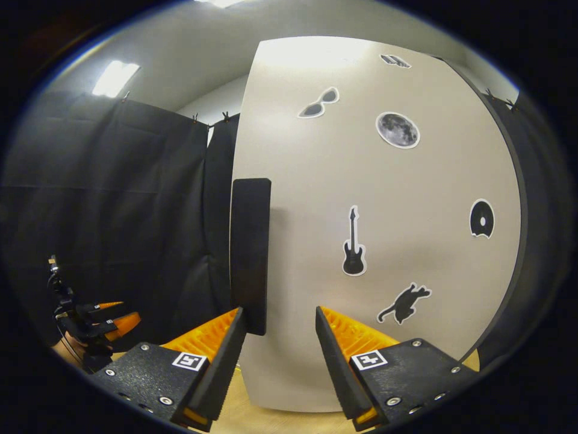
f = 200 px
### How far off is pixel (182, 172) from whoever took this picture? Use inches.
about 41.5 inches

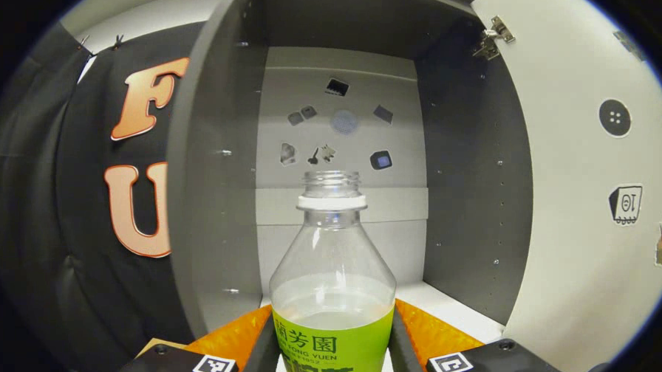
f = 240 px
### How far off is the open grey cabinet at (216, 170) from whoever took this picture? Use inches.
about 8.2 inches

